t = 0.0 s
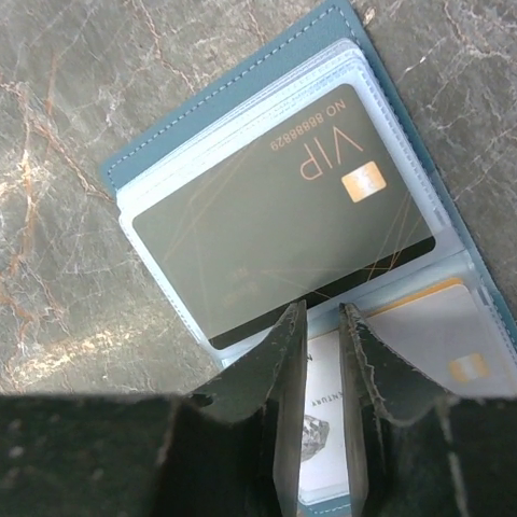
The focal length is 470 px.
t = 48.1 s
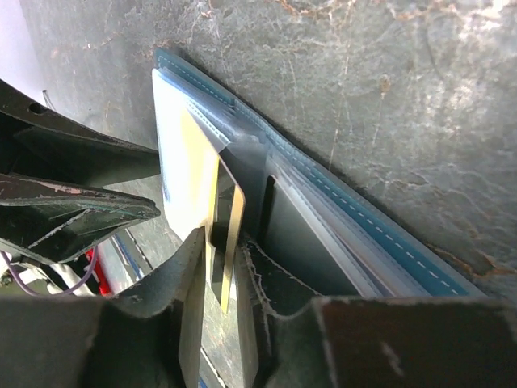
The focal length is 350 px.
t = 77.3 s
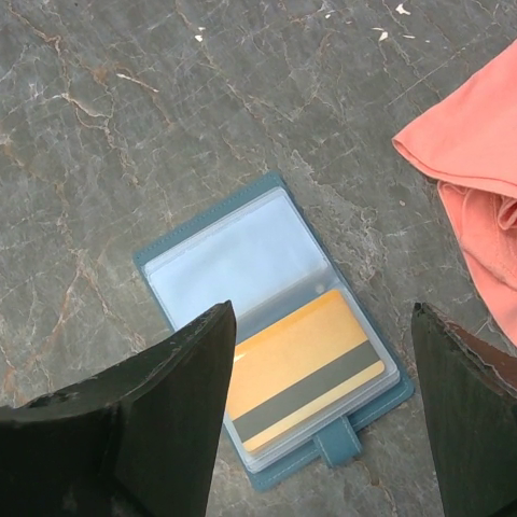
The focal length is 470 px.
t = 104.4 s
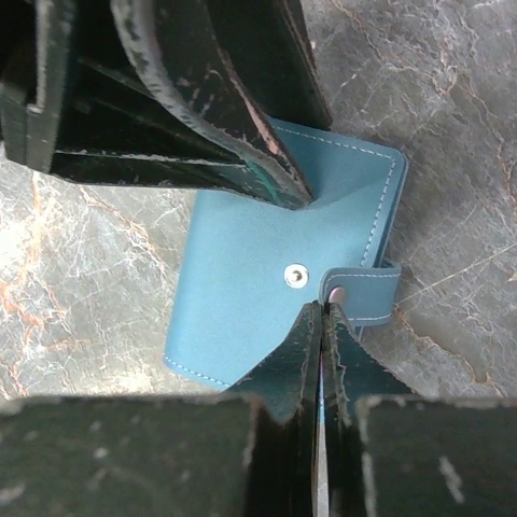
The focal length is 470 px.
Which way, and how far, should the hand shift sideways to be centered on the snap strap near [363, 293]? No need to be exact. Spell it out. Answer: right: fourteen millimetres
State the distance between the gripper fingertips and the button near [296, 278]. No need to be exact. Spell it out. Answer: twenty-four millimetres
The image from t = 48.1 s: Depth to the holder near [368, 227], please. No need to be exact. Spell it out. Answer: eighty-eight millimetres
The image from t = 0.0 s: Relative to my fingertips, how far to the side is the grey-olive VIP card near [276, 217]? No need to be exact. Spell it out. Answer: left: fourteen millimetres
